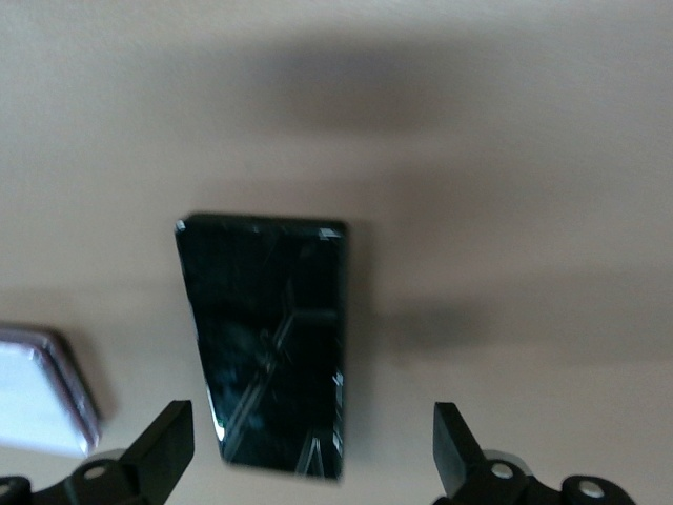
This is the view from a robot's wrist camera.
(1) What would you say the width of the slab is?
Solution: approximately 70 millimetres
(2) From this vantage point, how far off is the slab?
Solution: approximately 187 millimetres
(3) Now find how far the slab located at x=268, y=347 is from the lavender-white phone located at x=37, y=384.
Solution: approximately 134 millimetres
